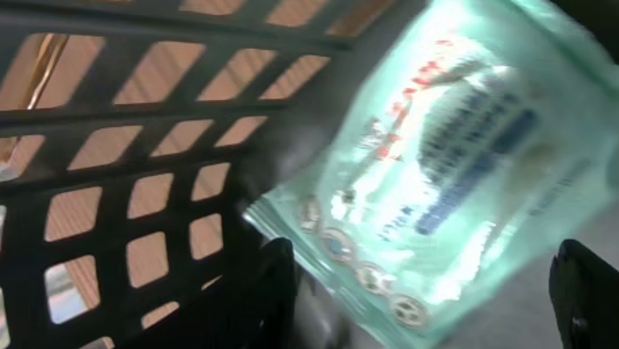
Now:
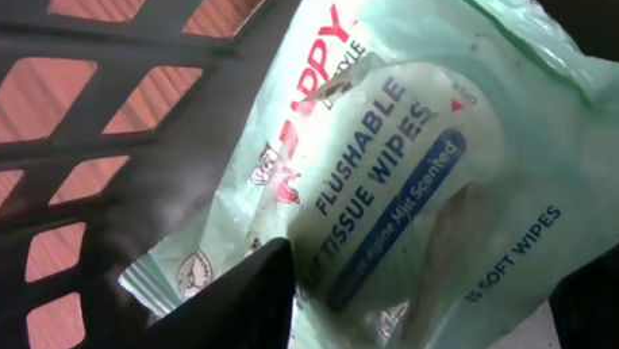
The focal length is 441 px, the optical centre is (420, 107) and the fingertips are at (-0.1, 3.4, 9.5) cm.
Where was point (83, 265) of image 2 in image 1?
[224, 194]
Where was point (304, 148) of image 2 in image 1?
[412, 120]
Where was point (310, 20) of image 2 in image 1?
[427, 35]
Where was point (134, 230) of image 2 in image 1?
[257, 173]
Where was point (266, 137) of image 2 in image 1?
[375, 113]
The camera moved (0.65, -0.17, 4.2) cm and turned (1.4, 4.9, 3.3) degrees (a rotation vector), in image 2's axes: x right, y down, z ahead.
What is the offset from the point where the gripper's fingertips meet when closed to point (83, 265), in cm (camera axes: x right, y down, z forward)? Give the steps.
In image 1: (224, 194)
Lens distortion: small
Corrected for the turn = (224, 194) rotated by (-1.4, -4.9, -3.3) degrees = (182, 222)
Parallax in x = 182 - 83 = 99 px
Pixels from centre = 182 - 420 = -238 px
Depth = (focal length · move right - pixels from centre · move ahead) / parallax = (441 · 0.65 - (-238) · 4.2) / 99 = (286.65 - (-999.6)) / 99 = 1286.25 / 99 = 13.0 cm
Right of the camera ≈ -10.1 cm
Down from the camera ≈ 4.7 cm
From the fingertips = (right, down, depth) - fingertips = (-10.1, 4.7, 13.0) - (-0.1, 3.4, 9.5) = (-10.0, 1.3, 3.5) cm
Would the fingertips close on that exact spot? no
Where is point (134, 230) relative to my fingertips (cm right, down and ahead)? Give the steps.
In image 1: (257, 173)
Lens distortion: small
Corrected for the turn = (257, 173) rotated by (-1.4, -4.9, -3.3) degrees = (216, 197)
Parallax in x = 216 - 134 = 82 px
Pixels from centre = 216 - 420 = -204 px
Depth = (focal length · move right - pixels from centre · move ahead) / parallax = (441 · 0.65 - (-204) · 4.2) / 82 = (286.65 - (-856.8)) / 82 = 1143.45 / 82 = 13.9 cm
Right of the camera = (x - centre x) · depth / focal length = (134 - 420) · 13.9 / 441 = -9.0 cm
Down from the camera = (y - centre y) · depth / focal length = (230 - 107) · 13.9 / 441 = 3.9 cm
From the fingertips = (right, down, depth) - fingertips = (-9.0, 3.9, 13.9) - (-0.1, 3.4, 9.5) = (-8.9, 0.5, 4.4) cm
Would the fingertips close on that exact spot? no
